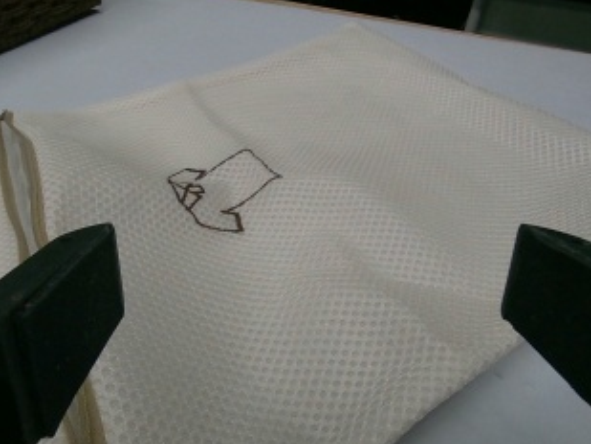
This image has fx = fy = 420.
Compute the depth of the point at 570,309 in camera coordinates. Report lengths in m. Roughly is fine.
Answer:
approx. 0.08m
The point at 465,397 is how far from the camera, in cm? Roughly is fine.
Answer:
approx. 16cm
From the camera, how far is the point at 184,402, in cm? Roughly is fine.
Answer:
approx. 14cm
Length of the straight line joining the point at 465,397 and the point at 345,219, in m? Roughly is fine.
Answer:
approx. 0.09m
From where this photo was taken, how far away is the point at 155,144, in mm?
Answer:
approx. 264mm
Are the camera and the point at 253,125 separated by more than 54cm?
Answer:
no
